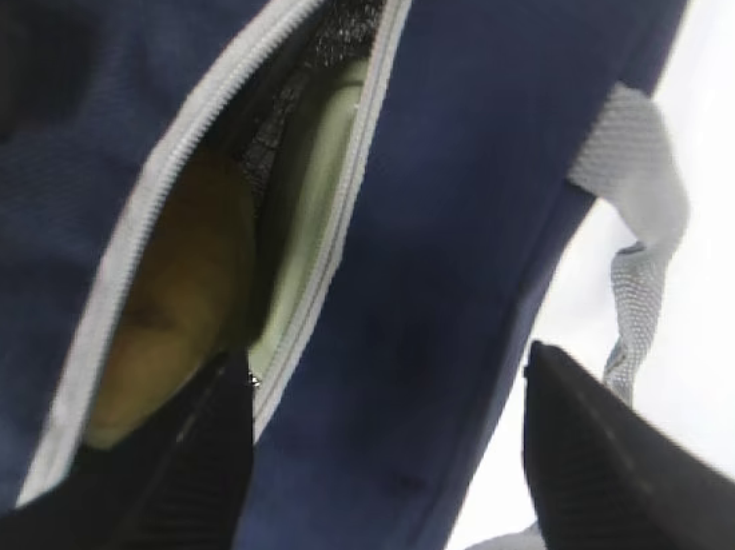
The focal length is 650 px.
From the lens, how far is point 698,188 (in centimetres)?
32.0

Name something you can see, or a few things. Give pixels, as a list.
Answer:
- lunch box (313, 188)

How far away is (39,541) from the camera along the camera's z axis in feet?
0.219

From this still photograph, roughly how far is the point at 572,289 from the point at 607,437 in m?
0.249

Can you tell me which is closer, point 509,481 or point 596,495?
point 596,495

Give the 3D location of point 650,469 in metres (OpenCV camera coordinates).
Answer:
(0.034, 0.023, 0.079)

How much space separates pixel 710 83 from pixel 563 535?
29.5 cm

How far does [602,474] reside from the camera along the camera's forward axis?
8.4cm

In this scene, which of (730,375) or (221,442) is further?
(730,375)

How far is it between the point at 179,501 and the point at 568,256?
273 mm

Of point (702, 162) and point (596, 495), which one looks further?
point (702, 162)

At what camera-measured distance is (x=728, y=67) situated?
0.321m

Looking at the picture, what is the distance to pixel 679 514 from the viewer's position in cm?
6.9

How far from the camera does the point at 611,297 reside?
0.325m

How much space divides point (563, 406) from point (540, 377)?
11mm

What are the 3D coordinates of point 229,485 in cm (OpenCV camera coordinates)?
(-2.2, 3.3, 10.5)

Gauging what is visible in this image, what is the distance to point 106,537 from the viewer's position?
0.067 m

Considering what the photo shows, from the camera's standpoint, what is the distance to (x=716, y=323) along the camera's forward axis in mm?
320
